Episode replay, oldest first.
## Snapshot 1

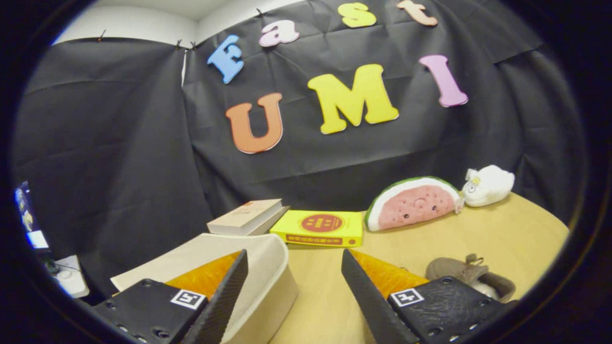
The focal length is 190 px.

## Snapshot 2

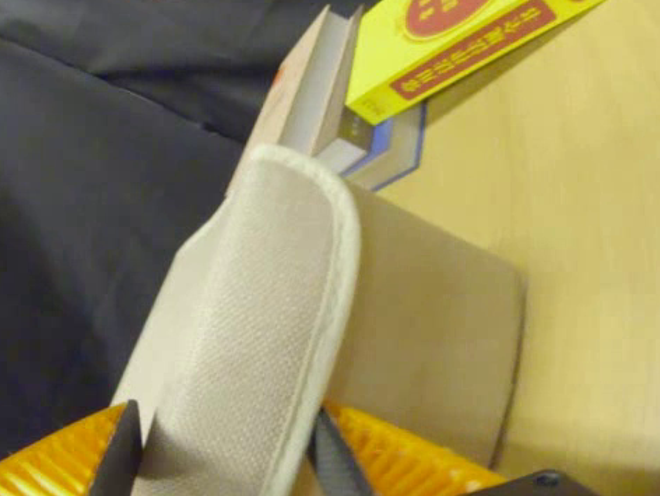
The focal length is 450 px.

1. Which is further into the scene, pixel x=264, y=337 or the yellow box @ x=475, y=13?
The yellow box @ x=475, y=13.
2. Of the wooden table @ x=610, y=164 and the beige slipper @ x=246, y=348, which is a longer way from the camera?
The wooden table.
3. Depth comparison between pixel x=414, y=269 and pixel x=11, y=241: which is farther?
Pixel x=11, y=241.
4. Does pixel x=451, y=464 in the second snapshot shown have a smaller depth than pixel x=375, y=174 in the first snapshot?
Yes.
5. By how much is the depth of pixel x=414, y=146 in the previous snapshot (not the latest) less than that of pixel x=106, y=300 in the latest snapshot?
26.1 centimetres.
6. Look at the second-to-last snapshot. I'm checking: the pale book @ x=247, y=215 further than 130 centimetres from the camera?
No.
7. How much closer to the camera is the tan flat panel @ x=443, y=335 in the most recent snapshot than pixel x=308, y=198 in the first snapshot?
73.0 centimetres.
